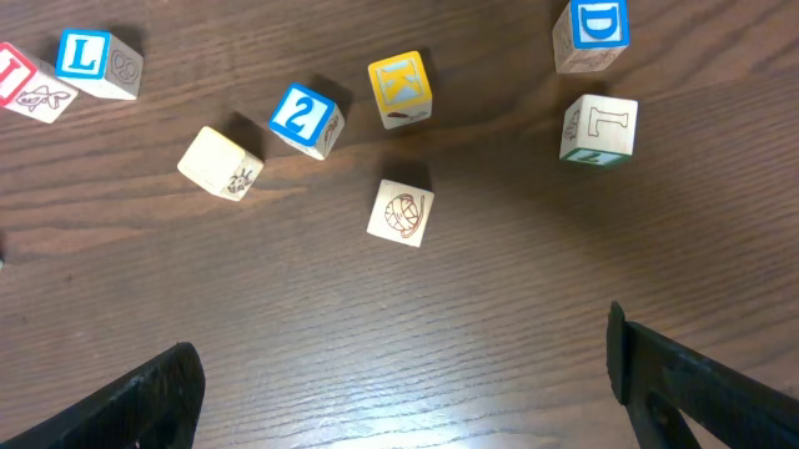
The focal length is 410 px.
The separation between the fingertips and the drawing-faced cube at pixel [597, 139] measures 7.2 inches.
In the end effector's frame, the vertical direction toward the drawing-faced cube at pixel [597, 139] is up.
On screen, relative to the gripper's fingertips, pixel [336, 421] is lower.
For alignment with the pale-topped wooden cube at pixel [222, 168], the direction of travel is left.
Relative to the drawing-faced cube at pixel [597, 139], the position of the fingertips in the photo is lower.
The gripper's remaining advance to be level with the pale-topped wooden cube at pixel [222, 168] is 5.7 inches.
